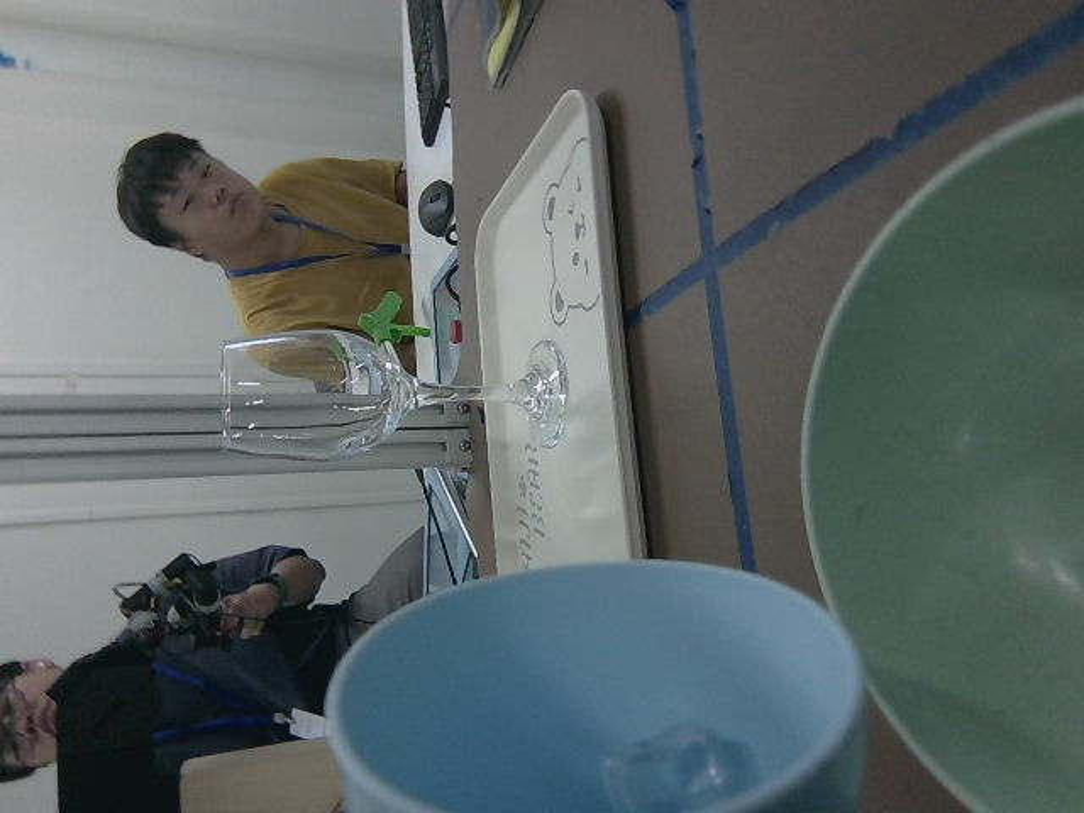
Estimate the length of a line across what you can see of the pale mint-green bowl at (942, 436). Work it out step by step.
Actual size ≈ 12.3 cm
Edge pixels: (943, 173), (943, 779)
Apparent size = 779 - 173 = 606 px
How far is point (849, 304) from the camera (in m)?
0.181
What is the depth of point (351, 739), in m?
0.152
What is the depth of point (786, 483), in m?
0.291
